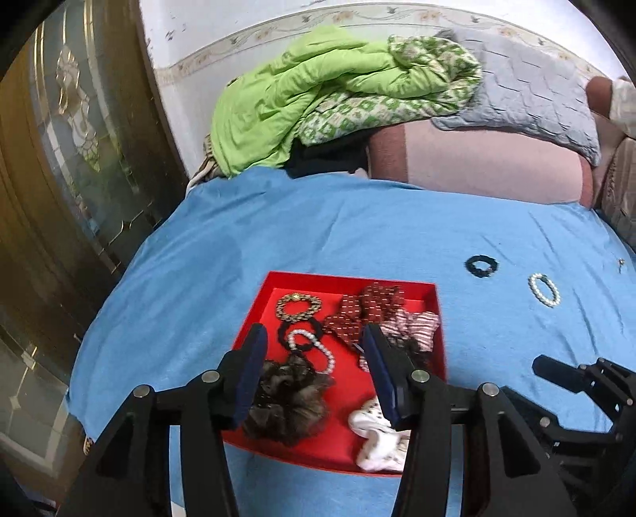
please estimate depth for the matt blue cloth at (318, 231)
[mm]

Its depth is about 456 millimetres.

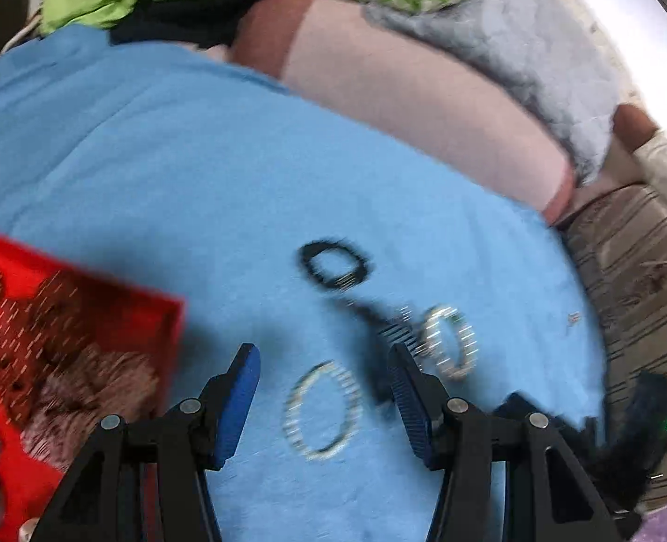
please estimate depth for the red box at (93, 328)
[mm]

Its depth is about 119 millimetres.

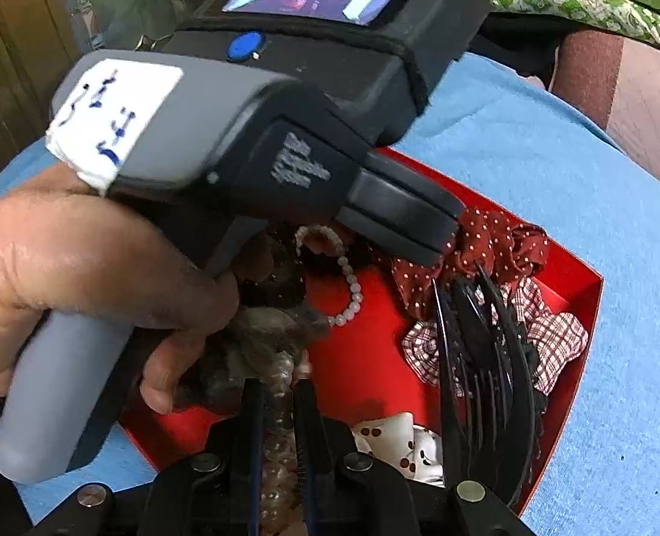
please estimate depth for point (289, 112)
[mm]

Its depth is about 50 millimetres.

